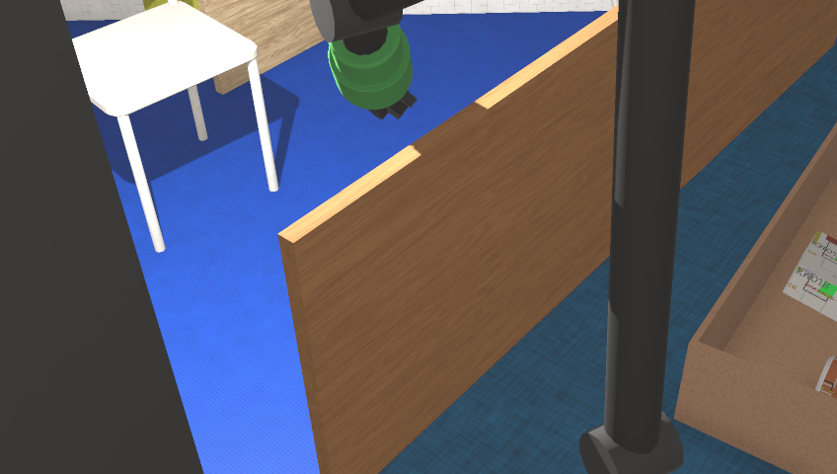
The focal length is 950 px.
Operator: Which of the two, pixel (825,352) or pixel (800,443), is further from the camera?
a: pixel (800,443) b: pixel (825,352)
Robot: b
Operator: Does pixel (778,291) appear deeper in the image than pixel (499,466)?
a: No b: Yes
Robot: b
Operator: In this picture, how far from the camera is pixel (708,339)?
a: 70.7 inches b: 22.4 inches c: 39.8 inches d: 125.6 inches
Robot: c
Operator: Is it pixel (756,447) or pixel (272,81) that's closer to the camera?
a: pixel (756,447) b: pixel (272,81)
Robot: a
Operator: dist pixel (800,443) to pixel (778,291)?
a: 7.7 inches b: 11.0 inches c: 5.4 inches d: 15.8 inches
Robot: b
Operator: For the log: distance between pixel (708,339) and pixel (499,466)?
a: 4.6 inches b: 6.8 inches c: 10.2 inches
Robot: c
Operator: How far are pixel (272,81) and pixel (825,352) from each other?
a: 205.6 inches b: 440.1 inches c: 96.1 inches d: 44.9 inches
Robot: c
